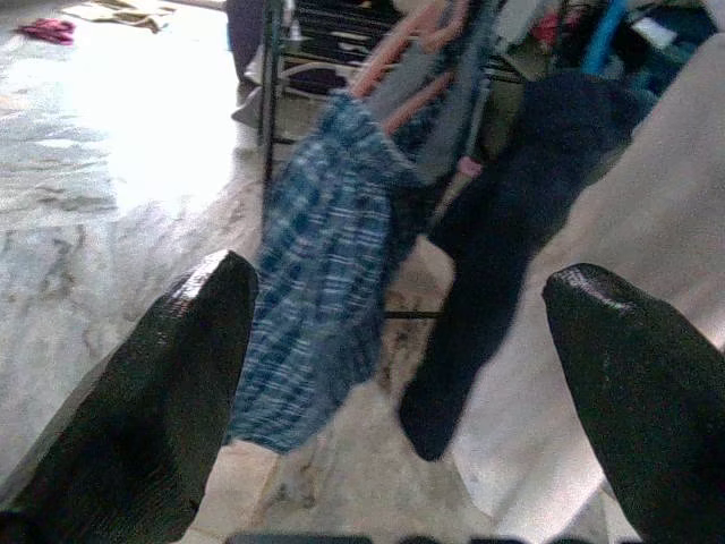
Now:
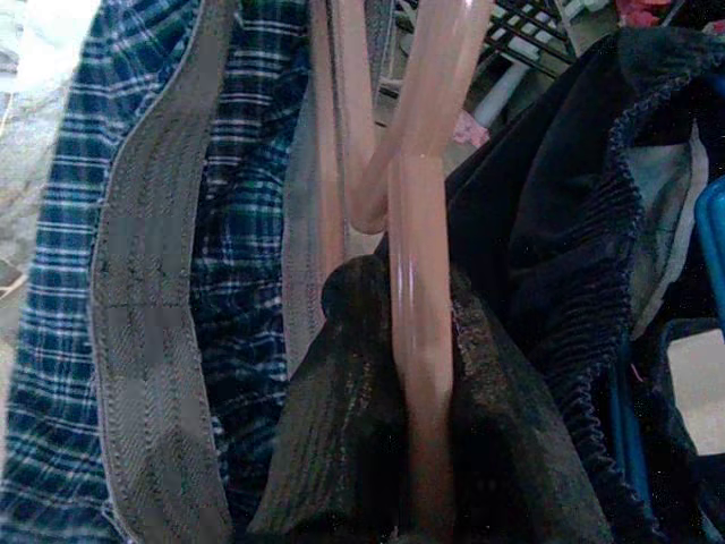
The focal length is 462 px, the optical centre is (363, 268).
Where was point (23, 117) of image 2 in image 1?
[128, 232]
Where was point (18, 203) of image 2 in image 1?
[142, 288]
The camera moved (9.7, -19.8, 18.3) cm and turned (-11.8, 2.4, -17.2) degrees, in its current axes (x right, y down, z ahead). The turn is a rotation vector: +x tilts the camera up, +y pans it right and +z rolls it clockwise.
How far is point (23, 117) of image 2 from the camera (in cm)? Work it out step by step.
In image 1: (128, 232)
Lens distortion: small
Corrected for the turn = (128, 232) rotated by (11.8, -2.4, 17.2) degrees = (127, 55)
Disparity in x = 127 - 23 = 104 px
Pixels from centre = 127 - 363 = -236 px
Depth = (focal length * move right - pixels from centre * move ahead) / disparity = (462 * 9.7 - (-236) * 18.3) / 104 = (4481.4 - (-4318.8)) / 104 = 8800.2 / 104 = 84.6 cm
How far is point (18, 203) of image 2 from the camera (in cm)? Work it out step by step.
In image 1: (142, 288)
Lens distortion: small
Corrected for the turn = (142, 288) rotated by (11.8, -2.4, 17.2) degrees = (130, 120)
Disparity in x = 130 - 18 = 112 px
Pixels from centre = 130 - 363 = -233 px
Depth = (focal length * move right - pixels from centre * move ahead) / disparity = (462 * 9.7 - (-233) * 18.3) / 112 = (4481.4 - (-4263.9)) / 112 = 8745.3 / 112 = 78.1 cm
